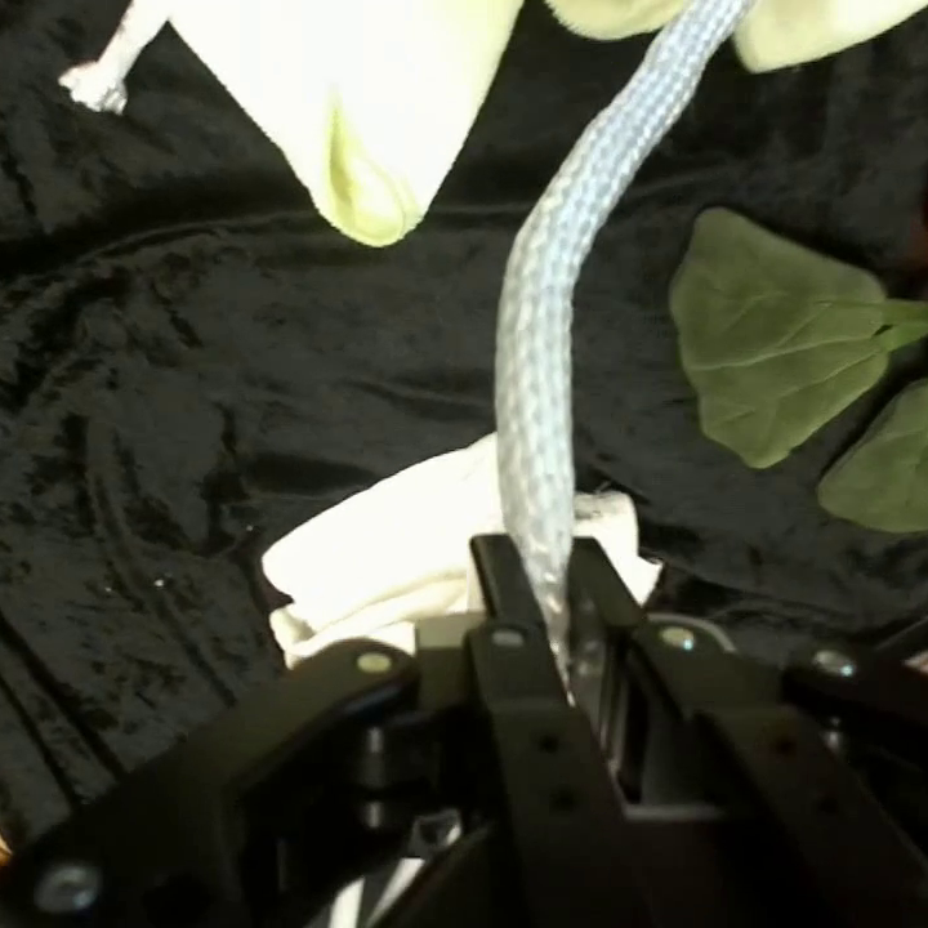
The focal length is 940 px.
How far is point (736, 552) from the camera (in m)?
0.46
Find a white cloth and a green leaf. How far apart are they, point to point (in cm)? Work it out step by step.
White cloth: at (371, 565), depth ≈ 47.5 cm
Green leaf: at (779, 311), depth ≈ 38.2 cm
Offset across the image ≈ 19.9 cm
Depth offset = 47.5 - 38.2 = 9.3 cm
Distance = √(offset across the image² + depth offset²) = √(19.9² + 9.3²) = 22.0 cm
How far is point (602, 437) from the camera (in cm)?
44.4
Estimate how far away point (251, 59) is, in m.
0.37
